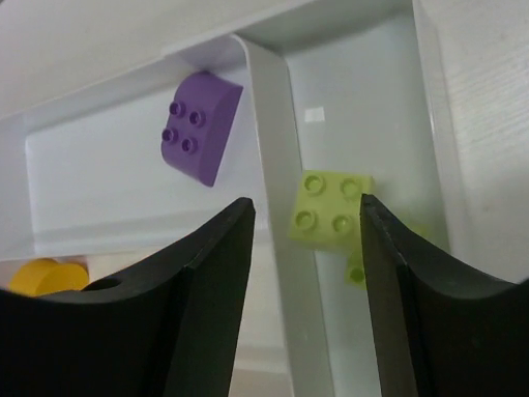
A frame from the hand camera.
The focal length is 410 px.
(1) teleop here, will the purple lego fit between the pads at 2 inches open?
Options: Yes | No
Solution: Yes
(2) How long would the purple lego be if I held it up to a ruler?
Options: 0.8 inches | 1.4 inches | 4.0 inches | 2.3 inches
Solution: 2.3 inches
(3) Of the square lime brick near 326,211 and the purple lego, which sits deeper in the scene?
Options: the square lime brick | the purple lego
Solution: the purple lego
